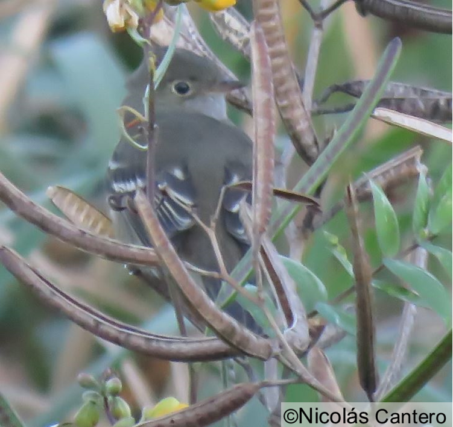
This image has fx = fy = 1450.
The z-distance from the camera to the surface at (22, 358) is 29.0 inches.
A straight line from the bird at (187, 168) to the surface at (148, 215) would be 10.1 inches long.
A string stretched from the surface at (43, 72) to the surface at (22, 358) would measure 6.4 inches.
